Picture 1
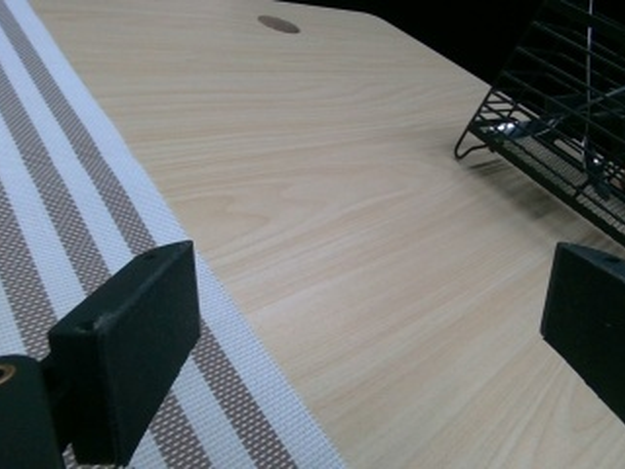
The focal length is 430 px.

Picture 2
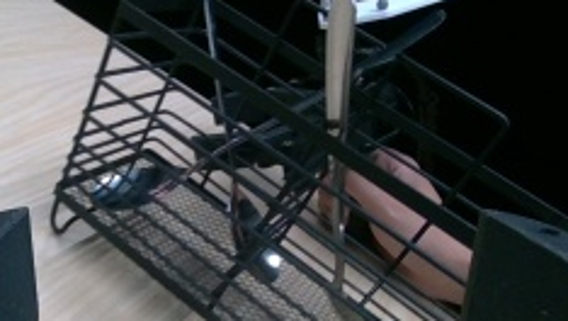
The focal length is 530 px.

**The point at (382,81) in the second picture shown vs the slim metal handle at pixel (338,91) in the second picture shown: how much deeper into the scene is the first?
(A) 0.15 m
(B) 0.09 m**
A

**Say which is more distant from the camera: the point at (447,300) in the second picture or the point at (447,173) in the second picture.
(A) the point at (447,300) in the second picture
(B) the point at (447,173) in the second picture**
B

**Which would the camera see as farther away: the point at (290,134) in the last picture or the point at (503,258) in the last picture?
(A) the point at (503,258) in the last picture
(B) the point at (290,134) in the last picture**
B

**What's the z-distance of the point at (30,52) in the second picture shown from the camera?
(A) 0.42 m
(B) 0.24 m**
A

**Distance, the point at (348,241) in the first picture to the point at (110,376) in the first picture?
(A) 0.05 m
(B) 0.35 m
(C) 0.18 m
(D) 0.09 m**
C

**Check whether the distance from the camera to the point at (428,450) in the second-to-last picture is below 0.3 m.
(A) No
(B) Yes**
B

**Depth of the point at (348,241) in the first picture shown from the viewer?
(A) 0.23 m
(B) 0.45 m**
A

